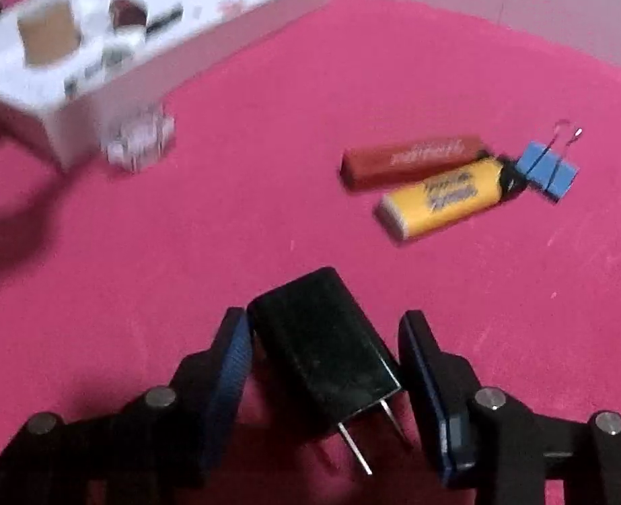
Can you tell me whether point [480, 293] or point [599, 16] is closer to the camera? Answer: point [480, 293]
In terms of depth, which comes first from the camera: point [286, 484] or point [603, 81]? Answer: point [286, 484]
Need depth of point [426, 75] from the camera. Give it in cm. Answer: around 26.9 centimetres
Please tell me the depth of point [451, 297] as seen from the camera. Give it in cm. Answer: around 15.9 centimetres
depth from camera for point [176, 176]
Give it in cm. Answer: around 20.1 centimetres
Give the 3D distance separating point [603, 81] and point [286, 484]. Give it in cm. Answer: around 40.0 centimetres
